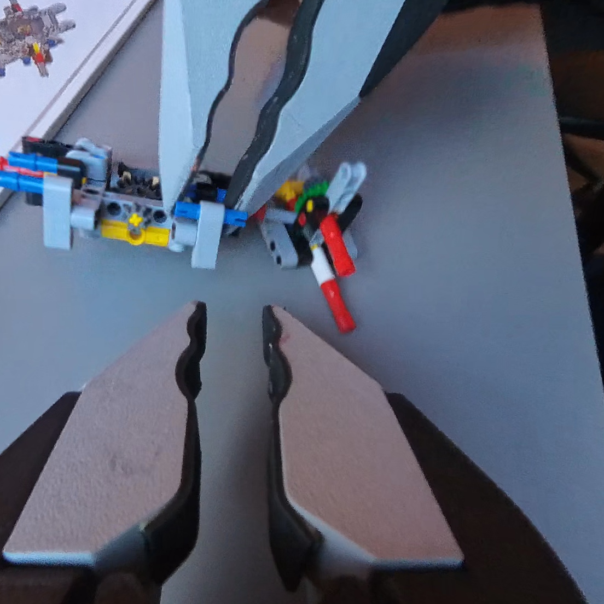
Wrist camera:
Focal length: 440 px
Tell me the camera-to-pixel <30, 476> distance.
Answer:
Roughly 6.7 centimeters.
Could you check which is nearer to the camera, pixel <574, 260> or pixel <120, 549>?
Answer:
It's pixel <120, 549>.
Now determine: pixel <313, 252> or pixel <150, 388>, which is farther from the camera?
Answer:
Pixel <313, 252> is deeper.
